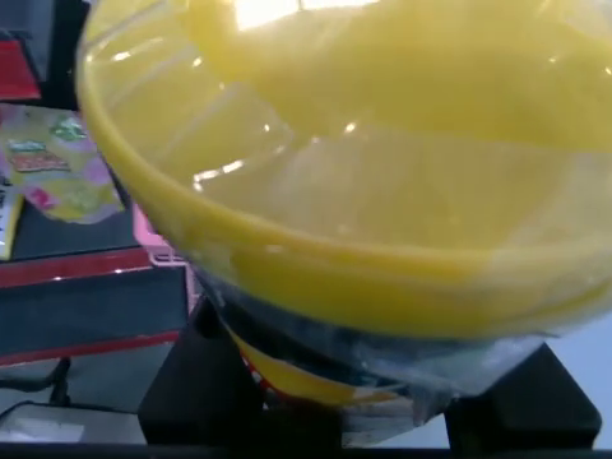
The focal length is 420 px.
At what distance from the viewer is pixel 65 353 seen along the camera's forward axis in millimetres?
1009

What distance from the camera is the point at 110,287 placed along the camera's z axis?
41.30 inches

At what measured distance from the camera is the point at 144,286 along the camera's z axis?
3.486ft

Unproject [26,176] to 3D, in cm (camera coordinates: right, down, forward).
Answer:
(-39.8, -7.5, 60.4)

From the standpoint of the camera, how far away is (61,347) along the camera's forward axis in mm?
1000

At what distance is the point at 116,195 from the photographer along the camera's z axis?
668 mm

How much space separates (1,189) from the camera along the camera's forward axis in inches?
26.64

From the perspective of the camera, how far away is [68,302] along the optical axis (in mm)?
1026

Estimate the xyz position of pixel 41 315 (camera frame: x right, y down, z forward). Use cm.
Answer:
(-62.9, 20.5, 100.9)

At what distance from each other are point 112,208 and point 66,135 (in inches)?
6.48

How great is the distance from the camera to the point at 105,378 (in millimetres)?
1071

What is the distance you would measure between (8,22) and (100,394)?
3.227 ft

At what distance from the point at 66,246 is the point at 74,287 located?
405mm

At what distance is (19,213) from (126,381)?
0.565m

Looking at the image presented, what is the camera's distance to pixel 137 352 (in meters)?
1.098

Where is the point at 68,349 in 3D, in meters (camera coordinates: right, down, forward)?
(-0.564, 0.287, 1.006)
